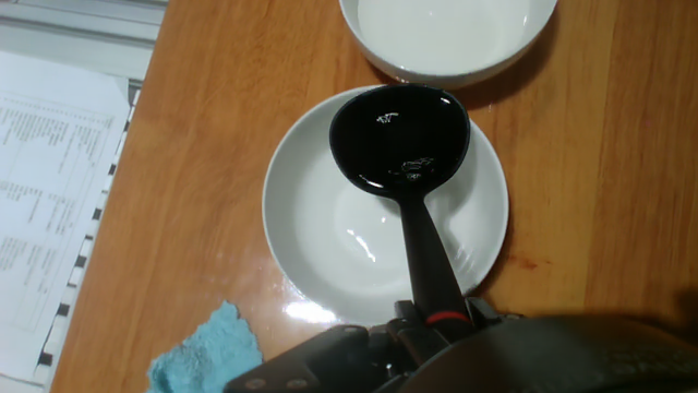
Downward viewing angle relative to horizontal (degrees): 76
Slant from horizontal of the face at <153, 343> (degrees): 0
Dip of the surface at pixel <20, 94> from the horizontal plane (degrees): 1
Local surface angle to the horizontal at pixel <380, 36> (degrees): 34
